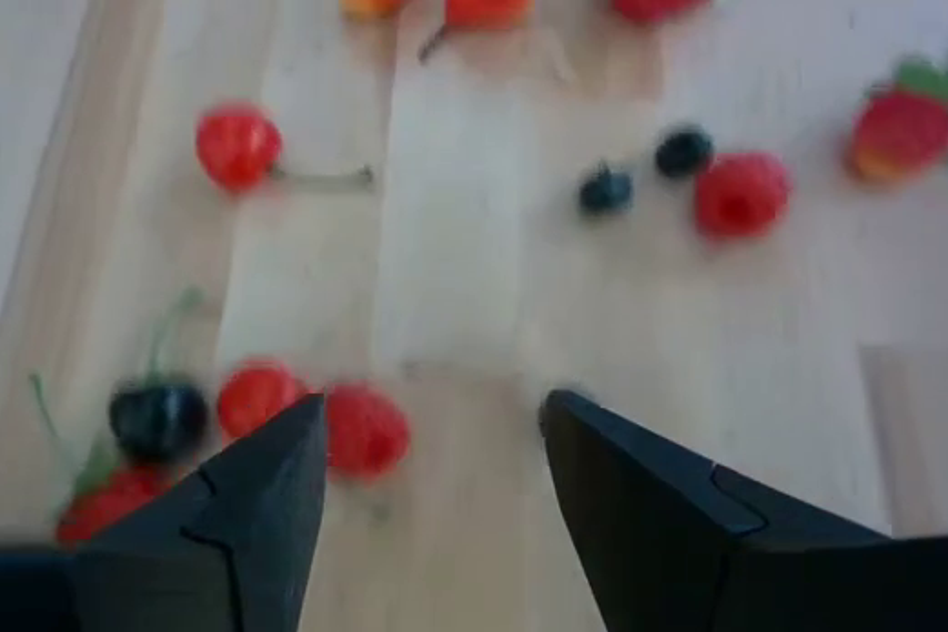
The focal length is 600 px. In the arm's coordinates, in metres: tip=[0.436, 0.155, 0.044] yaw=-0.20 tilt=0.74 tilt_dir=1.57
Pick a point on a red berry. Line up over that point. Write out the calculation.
Red berry: at (364, 432)
Where the gripper would land: (468, 465)
Offset right in the picture: about -0.024 m
Offset up in the picture: about 0.006 m
Picture right, in the arm's axes = (cos(yaw), sin(yaw)) = (cos(-0.20), sin(-0.20)) = (0.980, -0.199)
Picture up, in the arm's axes = (-sin(yaw), cos(yaw)) = (0.199, 0.980)
Move = offset right * picture right + offset up * picture up = -0.024 * (0.980, -0.199) + 0.006 * (0.199, 0.980) = (-0.022, 0.011) m
Goal = tip + move = (0.436, 0.155) + (-0.022, 0.011) = (0.414, 0.166) m
Distance to move = sqrt((-0.022)^2 + 0.011^2) = 0.025 m
Lined up to begin with (within 0.02 m)? 0.025 >= 0.02, so no
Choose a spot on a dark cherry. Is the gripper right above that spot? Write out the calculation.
Dark cherry: at (157, 417)
Where the gripper would land: (468, 465)
Offset right in the picture: about -0.077 m
Offset up in the picture: about 0.010 m
Picture right, in the arm's axes = (cos(yaw), sin(yaw)) = (cos(-0.20), sin(-0.20)) = (0.980, -0.199)
Picture up, in the arm's axes = (-sin(yaw), cos(yaw)) = (0.199, 0.980)
Move = offset right * picture right + offset up * picture up = -0.077 * (0.980, -0.199) + 0.010 * (0.199, 0.980) = (-0.073, 0.025) m
Goal = tip + move = (0.436, 0.155) + (-0.073, 0.025) = (0.363, 0.180) m
Distance to move = sqrt((-0.073)^2 + 0.025^2) = 0.077 m
Lined up (within 0.02 m)? 0.077 >= 0.02, so no
